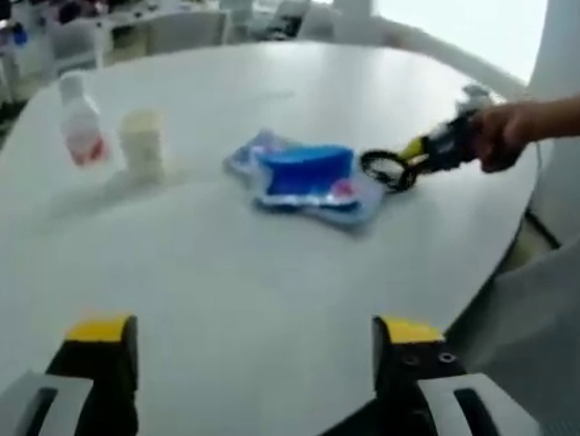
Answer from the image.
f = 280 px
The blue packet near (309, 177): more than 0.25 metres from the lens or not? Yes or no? yes
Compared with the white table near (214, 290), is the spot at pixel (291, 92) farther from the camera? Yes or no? yes
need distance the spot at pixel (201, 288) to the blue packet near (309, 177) Approximately 0.188 metres.
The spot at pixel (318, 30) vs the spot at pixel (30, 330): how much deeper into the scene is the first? Close to 1.818 metres.
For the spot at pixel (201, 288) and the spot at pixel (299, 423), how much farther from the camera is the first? It's 0.074 metres farther away.
